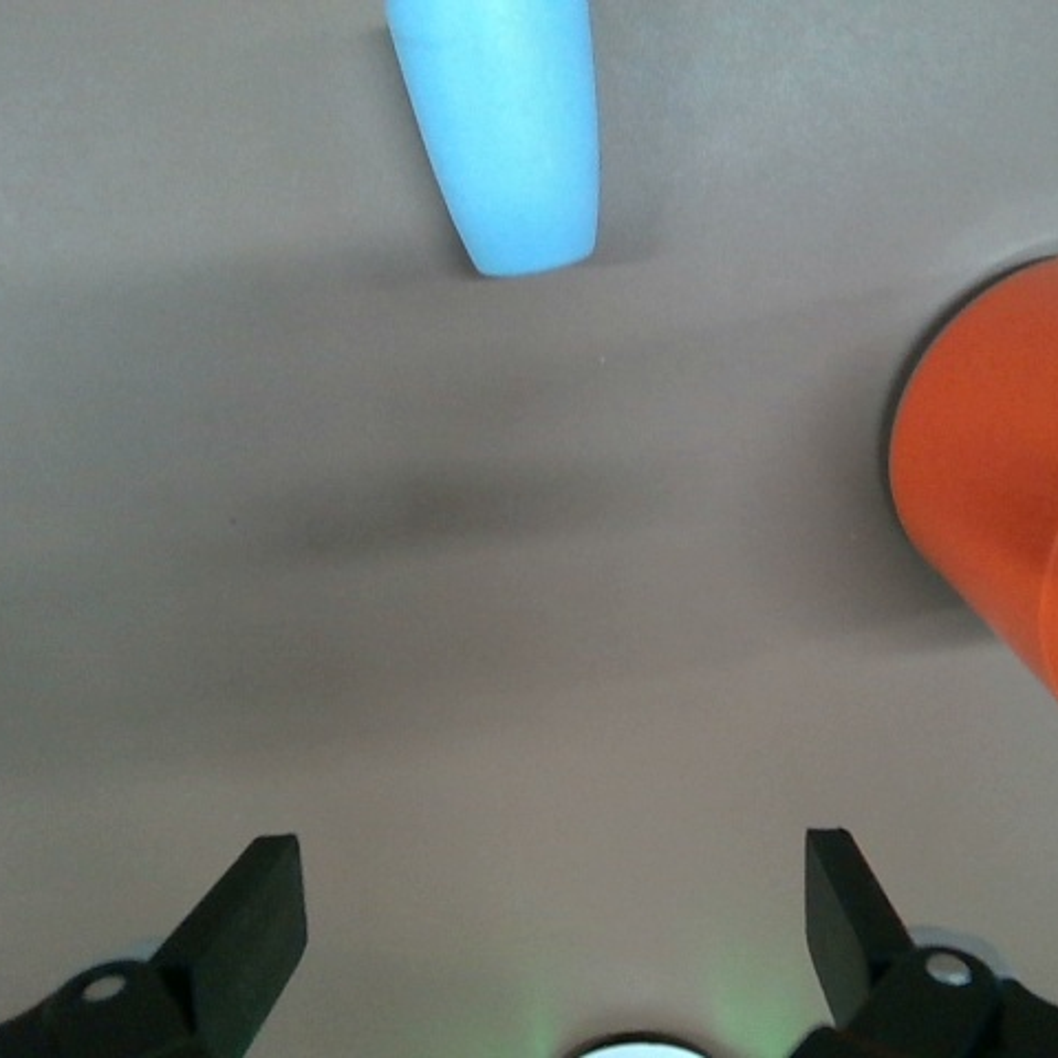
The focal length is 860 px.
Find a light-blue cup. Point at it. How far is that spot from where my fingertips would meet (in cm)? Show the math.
Where the fingertips would meet: at (555, 843), depth ≈ 16.4 cm
Light-blue cup: at (501, 78), depth ≈ 30.8 cm
Ahead = object depth − fingertip depth = 30.8 − 16.4 = 14.4 cm
Right of the fingertips ≈ -2.9 cm
Down from the fingertips ≈ -22.5 cm
Straight-line distance = √(ahead² + right² + down²) = √(14.4² + (-2.9)² + (-22.5)²) = 26.9 cm
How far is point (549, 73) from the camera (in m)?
0.31
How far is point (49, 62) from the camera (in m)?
0.36
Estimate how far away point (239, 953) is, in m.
0.12
